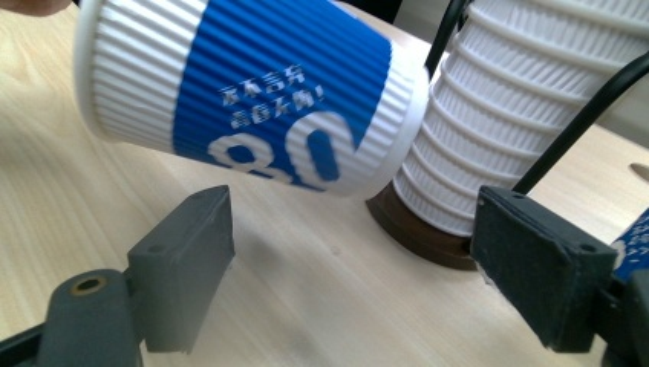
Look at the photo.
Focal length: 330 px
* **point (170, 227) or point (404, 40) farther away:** Point (404, 40).
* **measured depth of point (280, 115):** 9.4 centimetres.
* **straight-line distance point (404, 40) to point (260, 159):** 50.3 centimetres.
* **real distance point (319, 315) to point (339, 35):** 11.9 centimetres.
